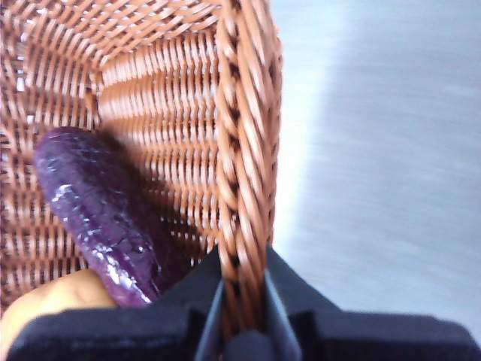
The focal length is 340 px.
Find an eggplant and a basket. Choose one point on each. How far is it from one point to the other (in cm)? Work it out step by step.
Eggplant: at (124, 242), depth ≈ 15.8 cm
Basket: at (176, 78), depth ≈ 19.7 cm
Difference across the image ≈ 8.9 cm
Depth difference = 19.7 − 15.8 = 3.9 cm
Straight-line distance = √(difference across the image² + depth difference²) = √(8.9² + 3.9²) = 9.7 cm
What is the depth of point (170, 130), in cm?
19.6
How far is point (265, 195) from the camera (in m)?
0.097
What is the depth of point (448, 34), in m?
0.395
